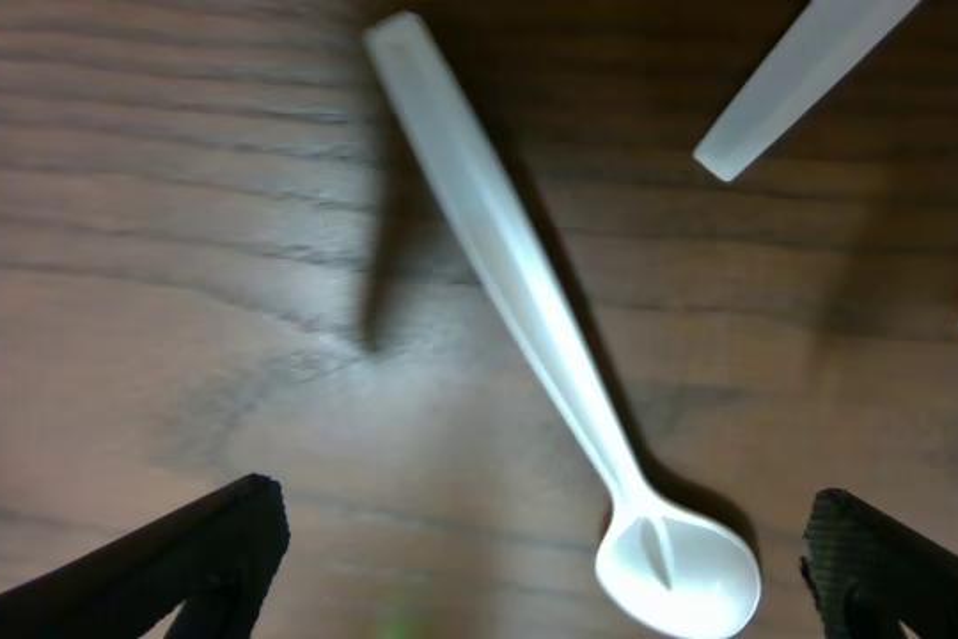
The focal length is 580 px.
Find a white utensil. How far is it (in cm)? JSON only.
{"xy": [840, 27], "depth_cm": 8.1}
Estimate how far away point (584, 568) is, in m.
0.145
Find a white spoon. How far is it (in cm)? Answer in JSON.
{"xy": [675, 565], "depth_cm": 14.0}
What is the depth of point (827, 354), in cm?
10.8
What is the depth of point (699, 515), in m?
0.131
